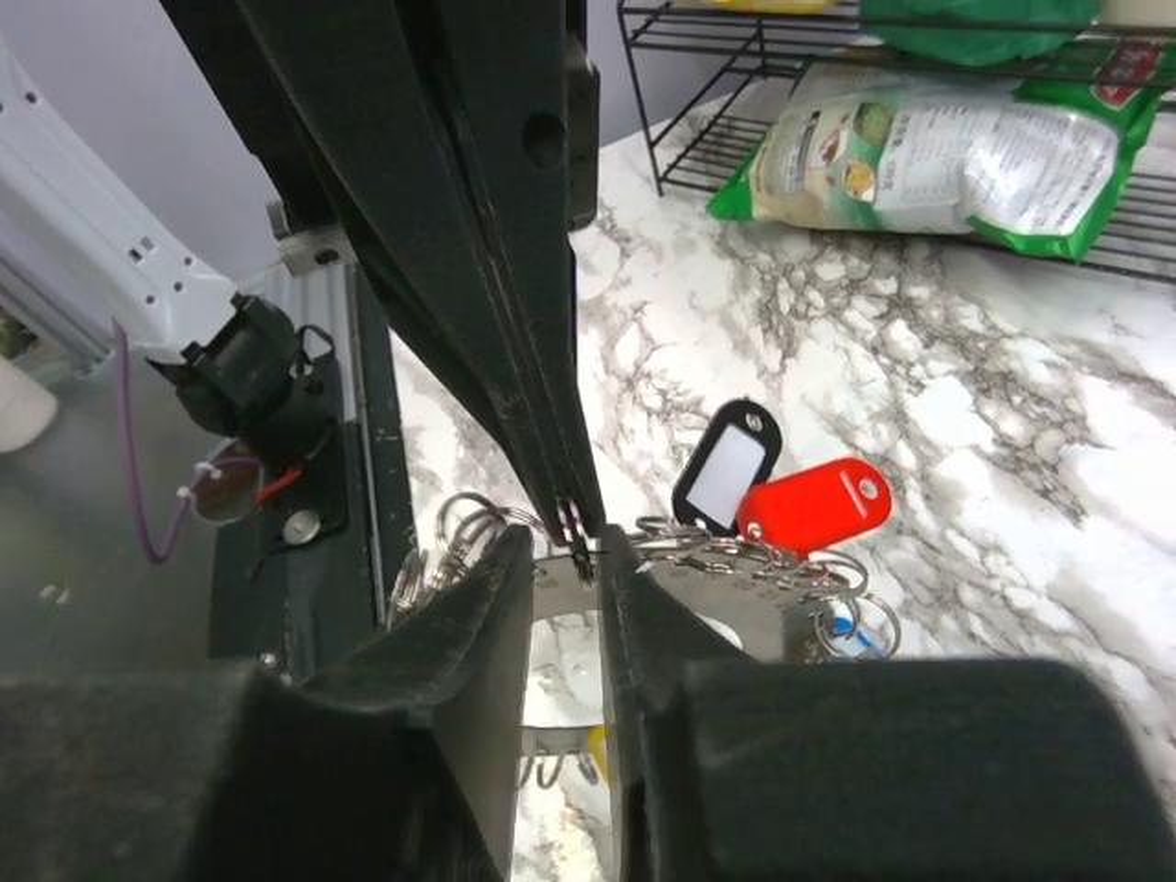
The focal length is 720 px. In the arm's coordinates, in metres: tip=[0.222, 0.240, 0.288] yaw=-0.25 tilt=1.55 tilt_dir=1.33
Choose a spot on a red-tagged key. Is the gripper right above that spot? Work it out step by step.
Red-tagged key: at (822, 506)
Spot straight below the gripper: (563, 540)
Gap right in the picture ≈ 0.057 m
Gap up in the picture ≈ 0.031 m
Picture right, in the arm's axes = (cos(yaw), sin(yaw)) = (cos(-0.25), sin(-0.25)) = (0.969, -0.247)
Picture up, in the arm's axes = (-sin(yaw), cos(yaw)) = (0.247, 0.969)
Move = gap right × picture right + gap up × picture up = 0.057 × (0.969, -0.247) + 0.031 × (0.247, 0.969) = (0.063, 0.016) m
Target = tip + move = (0.222, 0.240) + (0.063, 0.016) = (0.285, 0.256) m
Distance to move = √(0.063² + 0.016²) = 0.065 m
Lined up (within 0.02 m)? 0.065 ≥ 0.02, so no
